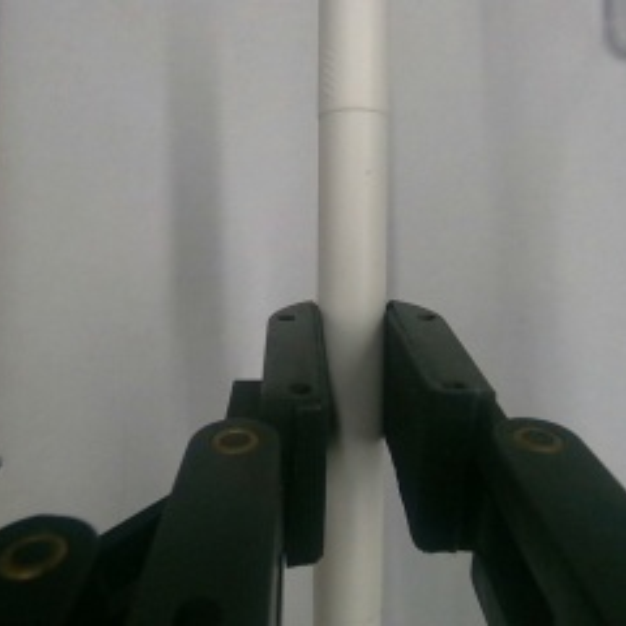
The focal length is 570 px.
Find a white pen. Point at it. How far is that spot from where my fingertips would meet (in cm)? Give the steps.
Where the fingertips would meet: at (333, 345), depth: about 11.2 cm
White pen: at (356, 196), depth: about 9.2 cm
Ahead = object depth - fingertip depth = 9.2 - 11.2 = -2.0 cm
Right of the fingertips: about 0.2 cm
Down from the fingertips: about -2.5 cm
Straight-line distance = sqrt(ahead^2 + right^2 + down^2) = sqrt((-2.0)^2 + 0.2^2 + (-2.5)^2) = 3.2 cm
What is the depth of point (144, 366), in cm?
15.3
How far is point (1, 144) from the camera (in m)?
0.152
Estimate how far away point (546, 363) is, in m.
0.169
